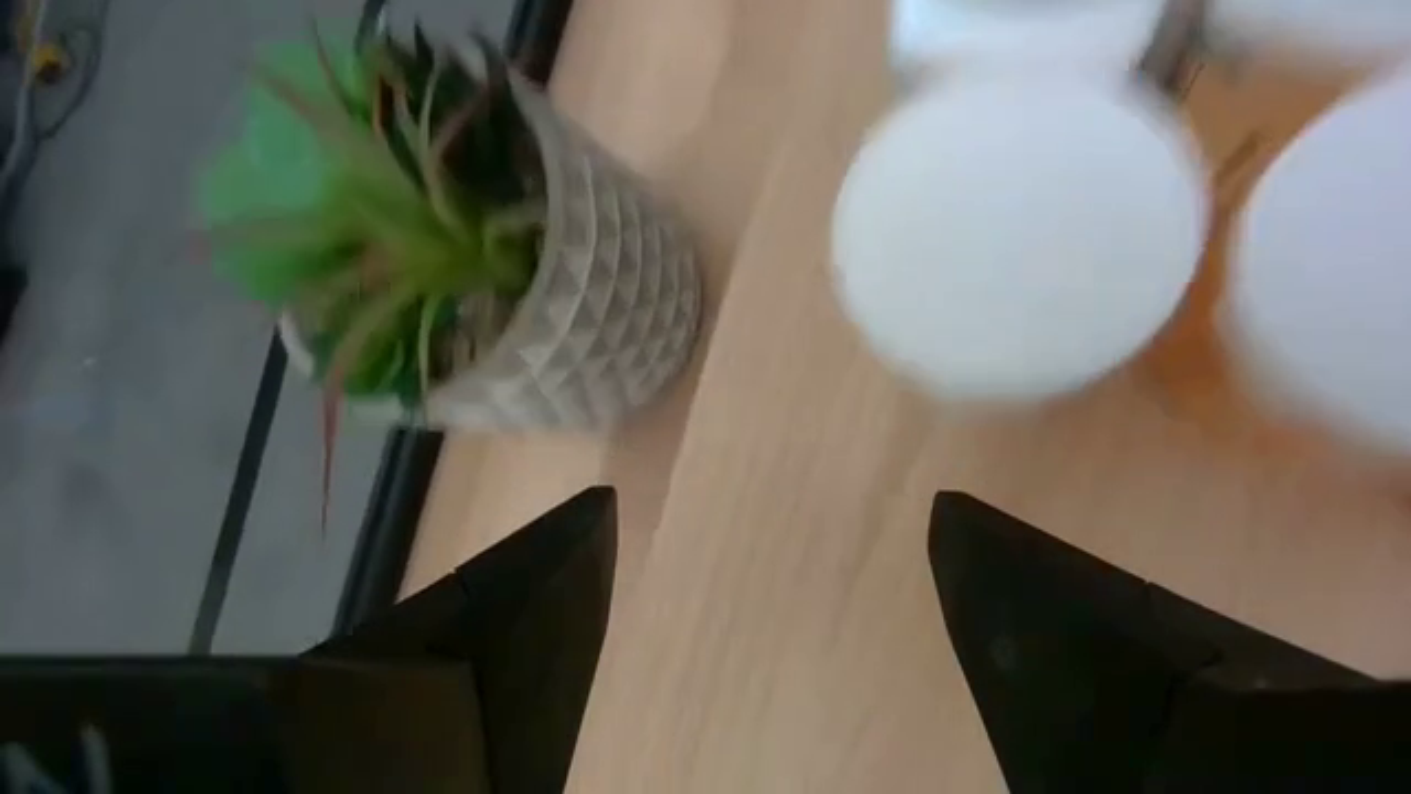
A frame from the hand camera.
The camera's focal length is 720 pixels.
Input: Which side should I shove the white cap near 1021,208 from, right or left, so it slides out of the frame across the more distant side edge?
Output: Right.
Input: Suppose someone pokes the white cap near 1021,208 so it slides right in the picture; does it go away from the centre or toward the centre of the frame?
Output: Away from the centre.
